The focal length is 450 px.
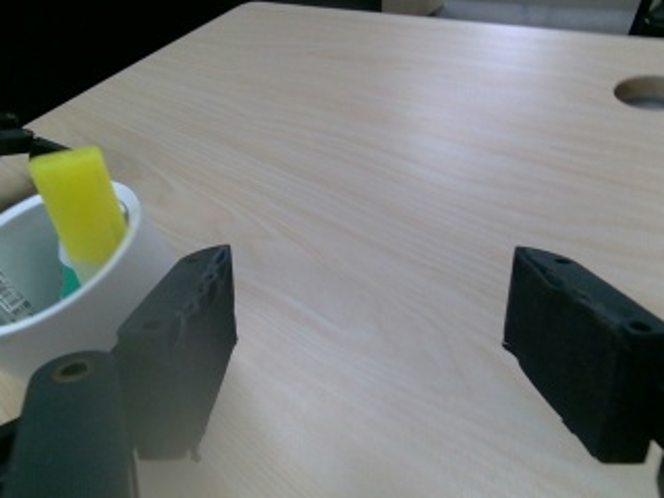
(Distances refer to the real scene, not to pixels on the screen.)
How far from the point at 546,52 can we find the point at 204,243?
0.338 metres

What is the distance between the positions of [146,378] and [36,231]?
18.2 cm

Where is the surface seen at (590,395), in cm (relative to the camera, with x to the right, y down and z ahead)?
(4.2, 2.4, 7.4)

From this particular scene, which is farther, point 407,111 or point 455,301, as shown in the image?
point 407,111

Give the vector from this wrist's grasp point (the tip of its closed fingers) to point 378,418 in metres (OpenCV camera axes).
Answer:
(0.012, 0.070, 0.092)

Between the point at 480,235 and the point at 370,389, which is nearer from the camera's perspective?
the point at 370,389

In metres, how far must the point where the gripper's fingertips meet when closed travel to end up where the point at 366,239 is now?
0.171

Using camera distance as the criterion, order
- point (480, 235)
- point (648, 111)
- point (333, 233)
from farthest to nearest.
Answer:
point (648, 111) > point (333, 233) > point (480, 235)

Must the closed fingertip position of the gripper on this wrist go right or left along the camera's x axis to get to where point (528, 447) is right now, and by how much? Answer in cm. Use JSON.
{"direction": "right", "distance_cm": 7.2}

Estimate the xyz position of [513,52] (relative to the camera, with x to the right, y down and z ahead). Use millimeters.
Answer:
(166, -179, 409)

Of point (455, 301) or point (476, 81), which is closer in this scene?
point (455, 301)

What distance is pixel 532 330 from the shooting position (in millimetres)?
90

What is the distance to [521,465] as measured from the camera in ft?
0.589

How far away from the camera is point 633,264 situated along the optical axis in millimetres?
232

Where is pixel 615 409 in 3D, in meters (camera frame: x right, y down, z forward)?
(0.044, 0.025, 0.070)

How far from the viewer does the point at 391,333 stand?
0.233 metres

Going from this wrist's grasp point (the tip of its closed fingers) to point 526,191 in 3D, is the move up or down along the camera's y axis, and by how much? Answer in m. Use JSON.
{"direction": "up", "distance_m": 0.042}

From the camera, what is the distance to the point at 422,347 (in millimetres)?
224

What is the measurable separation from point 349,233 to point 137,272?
5.69 inches

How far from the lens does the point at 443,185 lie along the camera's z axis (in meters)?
0.303

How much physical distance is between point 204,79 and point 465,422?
1.489ft

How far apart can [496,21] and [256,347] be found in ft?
6.493

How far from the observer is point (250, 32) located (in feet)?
1.899

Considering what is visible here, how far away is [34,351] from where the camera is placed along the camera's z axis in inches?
6.27

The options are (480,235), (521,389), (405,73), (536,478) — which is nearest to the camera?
(536,478)

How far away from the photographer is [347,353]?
9.05 inches
